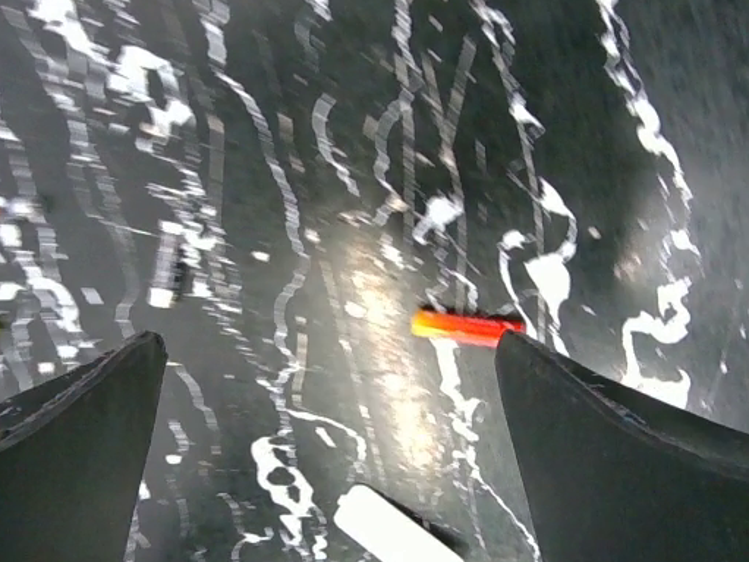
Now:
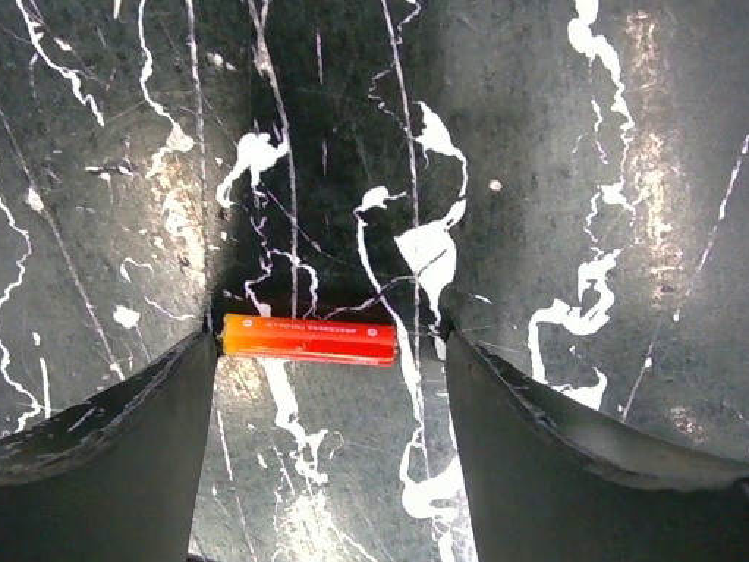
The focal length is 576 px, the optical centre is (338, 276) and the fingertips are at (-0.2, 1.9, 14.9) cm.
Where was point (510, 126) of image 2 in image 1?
[603, 195]
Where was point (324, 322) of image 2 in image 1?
[478, 318]
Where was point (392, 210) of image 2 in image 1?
[526, 249]
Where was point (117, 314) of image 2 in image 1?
[349, 308]
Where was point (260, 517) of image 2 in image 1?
[427, 464]
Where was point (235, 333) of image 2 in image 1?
[419, 322]
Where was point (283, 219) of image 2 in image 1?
[456, 253]
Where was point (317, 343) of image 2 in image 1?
[472, 331]
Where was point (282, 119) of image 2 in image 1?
[458, 192]
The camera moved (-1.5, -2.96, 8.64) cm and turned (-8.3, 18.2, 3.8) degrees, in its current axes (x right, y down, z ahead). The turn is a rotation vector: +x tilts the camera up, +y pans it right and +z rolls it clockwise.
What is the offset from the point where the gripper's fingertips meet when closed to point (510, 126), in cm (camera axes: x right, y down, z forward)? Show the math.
Match in image 1: (603, 195)
Lens distortion: small
Without the rotation = (603, 195) rotated by (8.3, -18.2, -3.8) degrees = (400, 107)
Disparity in x = 400 − 510 = -110 px
Pixels from centre = 400 − 338 = 62 px
Depth = (focal length × move right − pixels from centre × move ahead) ÷ disparity = (576 × (-1.5) − 62 × 8.64) ÷ (-110) = (-864 − 535.68) ÷ (-110) = -1399.68 ÷ (-110) = 12.7 cm
Right of the camera = (x − centre x) × depth ÷ focal length = (510 − 338) × 12.7 ÷ 576 = 3.8 cm
Down from the camera = (y − centre y) × depth ÷ focal length = (126 − 276) × 12.7 ÷ 576 = -3.3 cm
Offset = (right, down, depth) − fingertips = (3.8, -3.3, 12.7) − (-0.2, 1.9, 14.9) = (4.0, -5.2, -2.2) cm
Between the fingers? no
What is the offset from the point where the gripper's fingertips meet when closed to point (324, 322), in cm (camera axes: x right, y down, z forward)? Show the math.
Match in image 1: (478, 318)
Lens distortion: small
Without the rotation = (478, 318) rotated by (8.3, -18.2, -3.8) degrees = (292, 231)
Disparity in y = 231 − 322 = -91 px
Pixels from centre = 231 − 276 = -45 px
Depth = (focal length × move down − pixels from centre × move ahead) ÷ disparity = (576 × (-2.96) − (-45) × 8.64) ÷ (-91) = (-1704.96 − (-388.8)) ÷ (-91) = -1316.16 ÷ (-91) = 14.5 cm
Right of the camera = (x − centre x) × depth ÷ focal length = (324 − 338) × 14.5 ÷ 576 = -0.4 cm
Down from the camera = (y − centre y) × depth ÷ focal length = (322 − 276) × 14.5 ÷ 576 = 1.2 cm
Offset = (right, down, depth) − fingertips = (-0.4, 1.2, 14.5) − (-0.2, 1.9, 14.9) = (-0.2, -0.7, -0.4) cm
Between the fingers? yes
